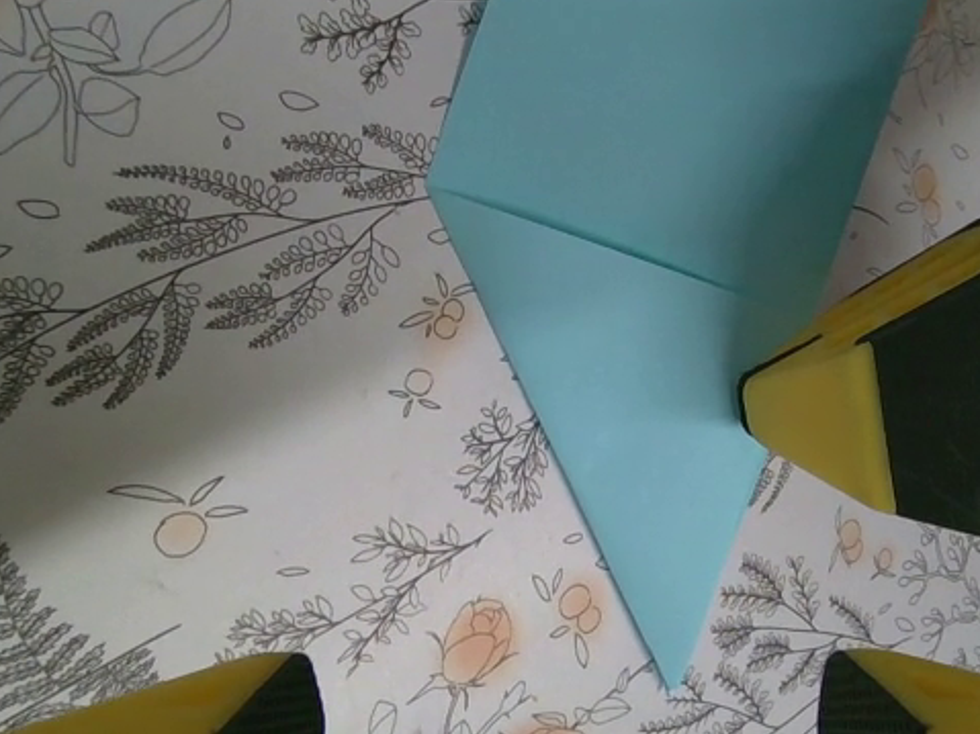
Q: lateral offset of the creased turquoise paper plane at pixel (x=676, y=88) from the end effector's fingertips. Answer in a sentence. The off-center distance of the creased turquoise paper plane at pixel (x=676, y=88) from the gripper centerline is 2.6cm to the right.
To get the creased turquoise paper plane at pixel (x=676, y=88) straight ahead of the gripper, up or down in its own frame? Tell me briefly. It's up in the gripper's frame.
